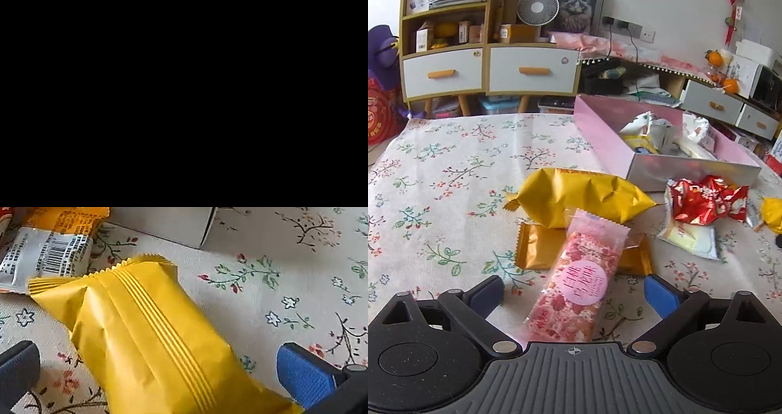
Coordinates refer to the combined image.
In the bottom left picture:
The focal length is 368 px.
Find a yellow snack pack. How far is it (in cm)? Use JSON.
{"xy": [156, 350], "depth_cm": 11.6}
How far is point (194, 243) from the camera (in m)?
0.218
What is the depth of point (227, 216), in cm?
25.3
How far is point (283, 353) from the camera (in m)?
0.124
